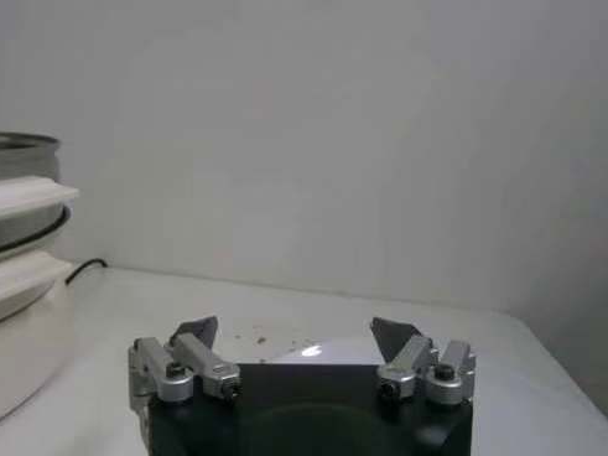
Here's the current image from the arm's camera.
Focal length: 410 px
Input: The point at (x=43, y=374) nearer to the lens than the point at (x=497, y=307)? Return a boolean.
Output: True
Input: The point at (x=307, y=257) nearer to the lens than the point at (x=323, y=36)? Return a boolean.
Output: False
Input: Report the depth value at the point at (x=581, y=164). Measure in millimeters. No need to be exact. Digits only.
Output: 543
